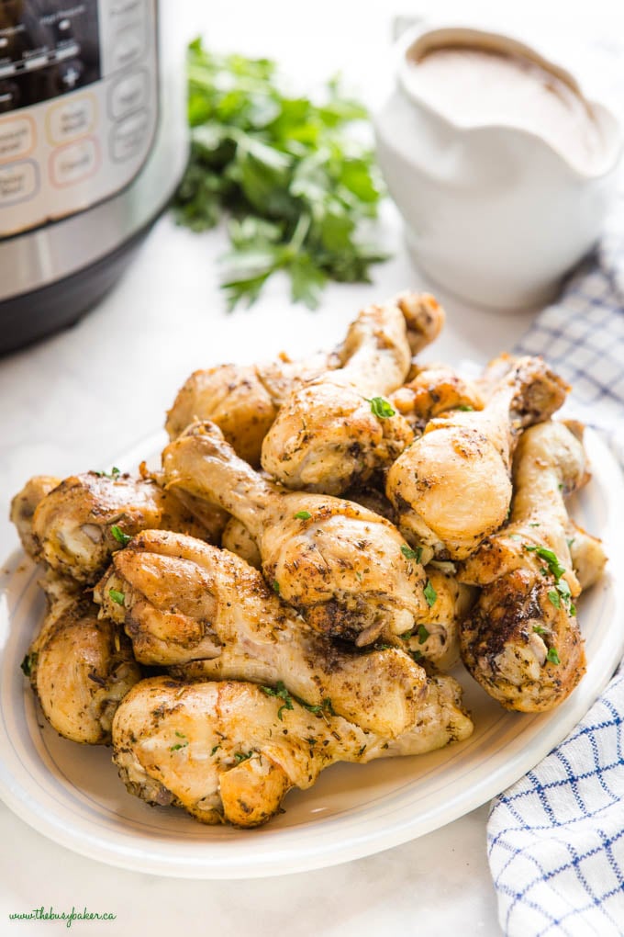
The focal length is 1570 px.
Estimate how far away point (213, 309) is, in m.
0.77
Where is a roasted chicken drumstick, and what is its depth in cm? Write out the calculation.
Location: (250, 744)
Edges: (116, 752), (470, 730)
Size in pixels = sqrt((470 - 116)**2 + (752 - 730)**2) = 355 px
Actual size ~ 11.0 cm
Distance from the camera = focal length * actual size / size in pixels = 1570 * 11.0 / 355 = 48.6 cm
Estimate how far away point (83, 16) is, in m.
0.61
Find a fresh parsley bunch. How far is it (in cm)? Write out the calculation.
Location: (277, 178)
Edges: (198, 39), (333, 279)
Size in pixels = sqrt((333 - 198)**2 + (279 - 39)**2) = 275 px
Actual size ~ 14.2 cm
Distance from the camera = focal length * actual size / size in pixels = 1570 * 14.2 / 275 = 81.1 cm
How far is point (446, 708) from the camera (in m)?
0.52
